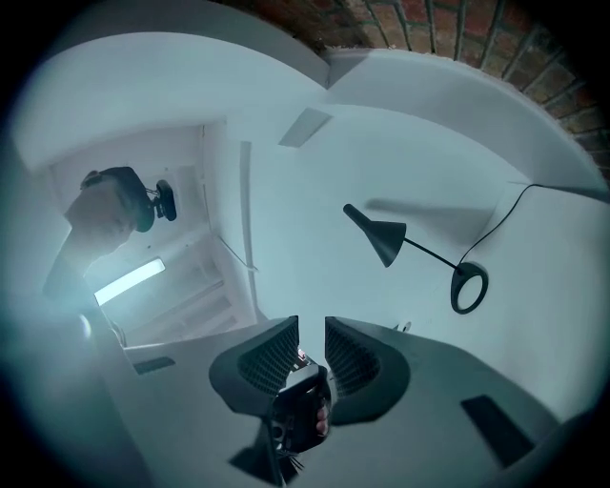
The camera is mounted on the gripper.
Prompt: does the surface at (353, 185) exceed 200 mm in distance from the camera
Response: yep

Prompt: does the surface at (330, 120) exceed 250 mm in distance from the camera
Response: yep

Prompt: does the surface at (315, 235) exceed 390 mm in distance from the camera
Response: yep

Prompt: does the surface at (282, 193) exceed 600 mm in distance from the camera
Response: yep

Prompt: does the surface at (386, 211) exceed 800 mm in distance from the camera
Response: nope

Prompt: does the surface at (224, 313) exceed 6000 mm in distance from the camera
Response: nope

